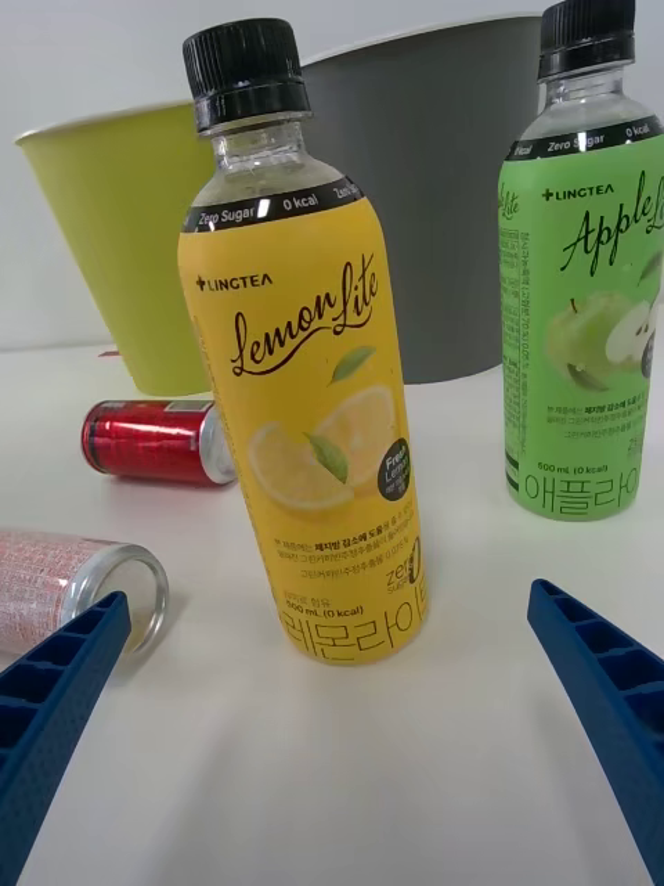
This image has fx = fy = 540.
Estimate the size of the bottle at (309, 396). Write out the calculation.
Real span ≈ 20.2 cm
Opposite edges: (234, 22), (362, 660)
Apparent span = sqrt((362 - 234)^2 + (660 - 22)^2) = 651 px
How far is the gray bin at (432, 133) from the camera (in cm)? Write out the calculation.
Real span ≈ 22.5 cm
Opposite edges: (421, 33), (429, 380)
Apparent span = sqrt((429 - 421)^2 + (380 - 33)^2) = 347 px
Distance from the camera = focal length * real span / apparent span = 540 * 22.5 / 347 = 35.0 cm
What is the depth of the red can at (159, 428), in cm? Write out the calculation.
Real span ≈ 5.1 cm
Opposite edges: (159, 400), (159, 479)
Apparent span = 479 - 400 = 79 px
Distance from the camera = focal length * real span / apparent span = 540 * 5.1 / 79 = 34.9 cm
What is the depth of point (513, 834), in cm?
15.1
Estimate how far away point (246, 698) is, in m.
0.206
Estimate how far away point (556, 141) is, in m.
0.192
